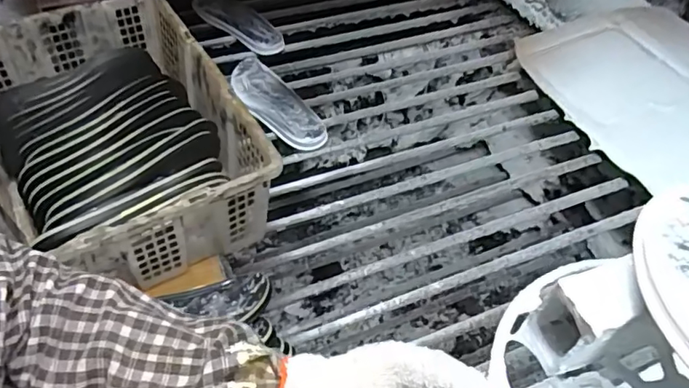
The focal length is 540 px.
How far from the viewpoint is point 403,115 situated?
1.38 m

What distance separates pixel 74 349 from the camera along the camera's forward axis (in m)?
0.35

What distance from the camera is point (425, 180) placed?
959 millimetres

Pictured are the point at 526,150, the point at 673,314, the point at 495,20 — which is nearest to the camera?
the point at 673,314

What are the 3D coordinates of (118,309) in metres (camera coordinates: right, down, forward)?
(-0.158, 0.081, 0.369)

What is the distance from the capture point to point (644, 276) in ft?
1.16

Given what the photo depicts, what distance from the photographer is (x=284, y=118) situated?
3.257 ft

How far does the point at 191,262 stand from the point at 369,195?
1.089 ft

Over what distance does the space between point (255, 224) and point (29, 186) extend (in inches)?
12.95

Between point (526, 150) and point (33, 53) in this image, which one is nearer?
point (33, 53)

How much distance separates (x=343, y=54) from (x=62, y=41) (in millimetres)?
584

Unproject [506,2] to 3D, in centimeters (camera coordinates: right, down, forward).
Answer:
(40.1, -48.0, 135.5)

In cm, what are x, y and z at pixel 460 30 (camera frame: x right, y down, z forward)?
(27.7, -39.6, 130.4)

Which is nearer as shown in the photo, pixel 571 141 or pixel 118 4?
pixel 118 4

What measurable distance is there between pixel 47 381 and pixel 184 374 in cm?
8.8

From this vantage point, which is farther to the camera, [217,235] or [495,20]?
[495,20]

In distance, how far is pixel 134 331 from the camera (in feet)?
1.19

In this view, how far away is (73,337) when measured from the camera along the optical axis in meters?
0.36

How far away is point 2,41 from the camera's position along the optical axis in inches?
32.02

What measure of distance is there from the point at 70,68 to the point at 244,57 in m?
0.35

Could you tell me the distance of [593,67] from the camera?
1.12 metres

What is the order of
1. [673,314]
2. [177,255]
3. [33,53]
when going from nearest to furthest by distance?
1. [673,314]
2. [177,255]
3. [33,53]

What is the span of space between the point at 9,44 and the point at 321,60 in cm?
61.8
